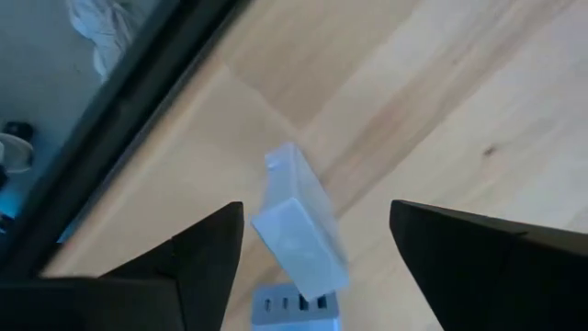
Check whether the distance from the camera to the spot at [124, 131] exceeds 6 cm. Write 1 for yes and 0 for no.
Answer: 1
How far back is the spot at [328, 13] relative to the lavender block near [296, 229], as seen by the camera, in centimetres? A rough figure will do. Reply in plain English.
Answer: Looks like 4 cm.
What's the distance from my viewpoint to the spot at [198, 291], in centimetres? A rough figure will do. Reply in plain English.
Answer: Roughly 7 cm from the viewpoint.
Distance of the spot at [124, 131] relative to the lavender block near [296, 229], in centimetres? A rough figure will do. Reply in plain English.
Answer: The distance is about 10 cm.
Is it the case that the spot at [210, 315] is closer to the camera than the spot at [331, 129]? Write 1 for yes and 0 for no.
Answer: 1
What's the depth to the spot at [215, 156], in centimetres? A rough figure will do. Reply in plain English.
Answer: About 14 cm.
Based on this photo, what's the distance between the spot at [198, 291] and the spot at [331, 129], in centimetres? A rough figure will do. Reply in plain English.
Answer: That's roughly 9 cm.
